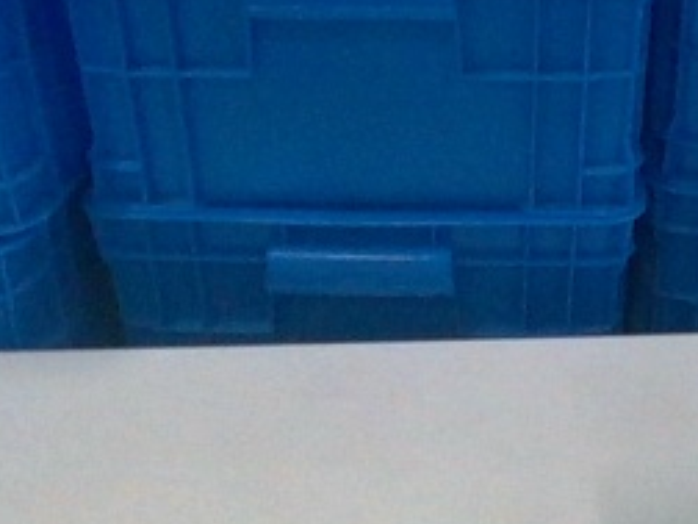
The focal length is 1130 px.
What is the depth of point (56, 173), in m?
0.601
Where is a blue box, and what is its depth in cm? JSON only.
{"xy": [439, 59], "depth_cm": 57.5}
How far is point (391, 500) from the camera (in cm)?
49.3
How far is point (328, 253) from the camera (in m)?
0.621
